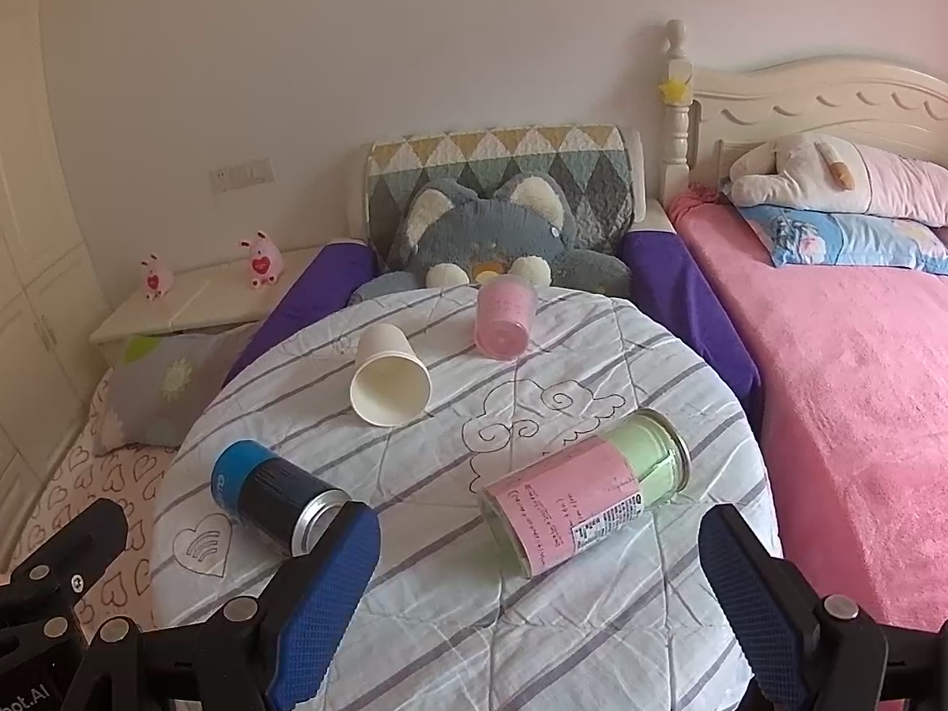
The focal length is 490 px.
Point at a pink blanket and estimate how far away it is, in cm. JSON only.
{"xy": [921, 492], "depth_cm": 49.2}
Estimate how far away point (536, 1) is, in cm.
99.5
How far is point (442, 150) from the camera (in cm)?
114.0
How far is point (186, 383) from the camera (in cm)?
100.9
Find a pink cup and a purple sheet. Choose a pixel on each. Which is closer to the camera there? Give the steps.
Pink cup: at (508, 300), depth: about 49.2 cm
Purple sheet: at (671, 289), depth: about 89.2 cm
Depths: 49.2 < 89.2
Answer: pink cup
